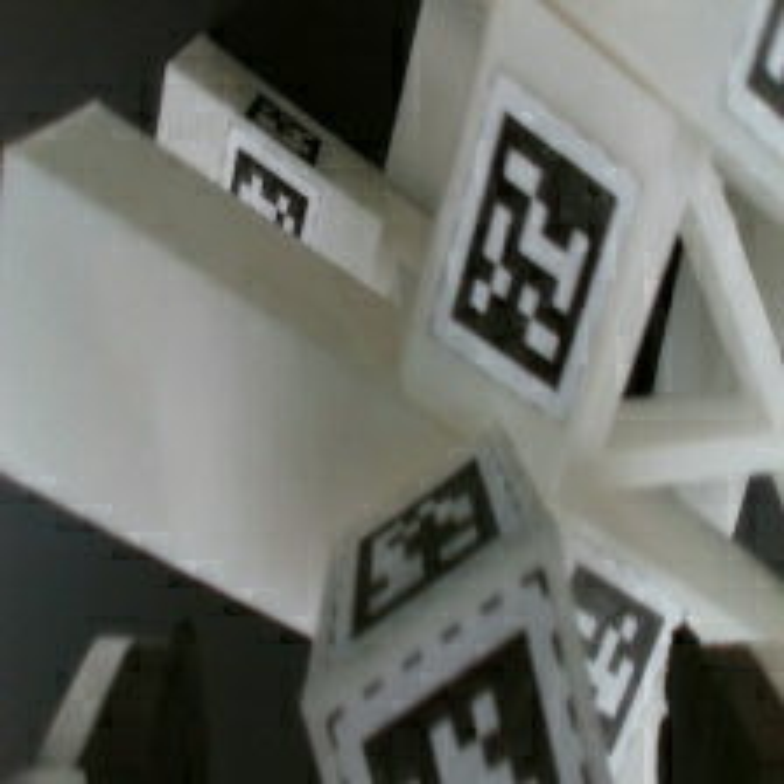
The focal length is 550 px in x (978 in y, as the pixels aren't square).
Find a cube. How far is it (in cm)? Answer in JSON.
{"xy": [446, 649], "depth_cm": 6.8}
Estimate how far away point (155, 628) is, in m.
0.22
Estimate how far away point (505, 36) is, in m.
0.09
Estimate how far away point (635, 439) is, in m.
0.12
